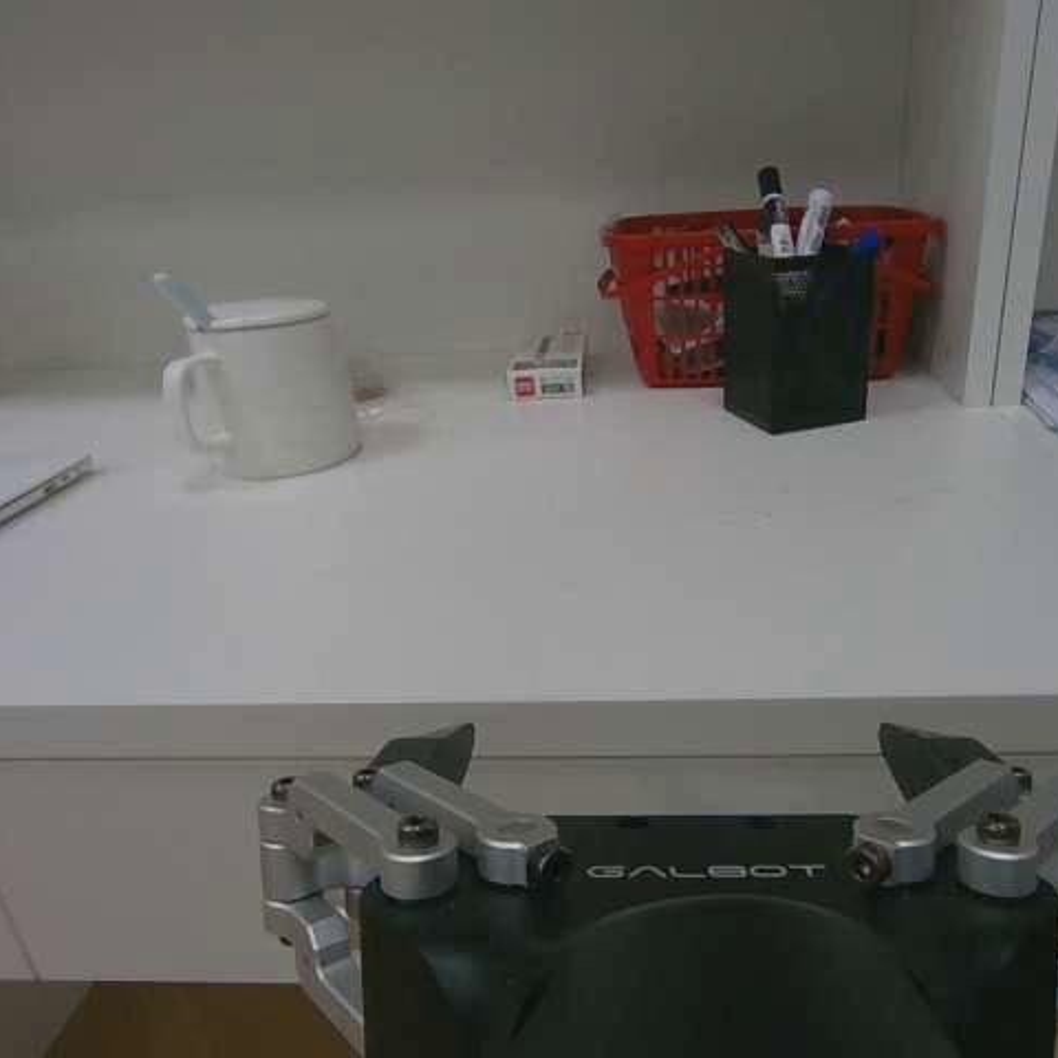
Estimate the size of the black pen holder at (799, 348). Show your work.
Physical size ≈ 10.4 cm
Endpoints: (799, 258), (799, 428)
Size in pixels = 428 - 258 = 170 px
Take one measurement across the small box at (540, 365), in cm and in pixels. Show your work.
Physical size ≈ 5.9 cm
Endpoints: (508, 365), (583, 365)
Size in pixels = 583 - 508 = 75 px
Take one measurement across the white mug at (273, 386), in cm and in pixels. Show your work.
Physical size ≈ 10.1 cm
Endpoints: (168, 404), (346, 374)
Size in pixels = sqrt((346 - 168)^2 + (404 - 374)^2) = 181 px
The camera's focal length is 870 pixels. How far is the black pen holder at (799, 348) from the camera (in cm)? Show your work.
Distance from the camera = focal length * physical size / size in pixels = 870 * 10.4 / 170 = 53.2 cm
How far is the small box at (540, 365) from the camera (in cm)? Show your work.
Distance from the camera = focal length * physical size / size in pixels = 870 * 5.9 / 75 = 68.4 cm
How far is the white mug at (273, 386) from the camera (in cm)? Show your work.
Distance from the camera = focal length * physical size / size in pixels = 870 * 10.1 / 181 = 48.5 cm
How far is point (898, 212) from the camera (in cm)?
70.9
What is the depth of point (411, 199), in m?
0.770
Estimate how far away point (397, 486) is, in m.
0.504
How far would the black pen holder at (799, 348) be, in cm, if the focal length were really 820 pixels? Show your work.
Distance from the camera = focal length * physical size / size in pixels = 820 * 10.4 / 170 = 50.2 cm
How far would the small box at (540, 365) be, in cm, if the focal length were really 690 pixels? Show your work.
Distance from the camera = focal length * physical size / size in pixels = 690 * 5.9 / 75 = 54.3 cm
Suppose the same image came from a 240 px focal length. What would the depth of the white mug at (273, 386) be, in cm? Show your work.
Distance from the camera = focal length * physical size / size in pixels = 240 * 10.1 / 181 = 13.4 cm
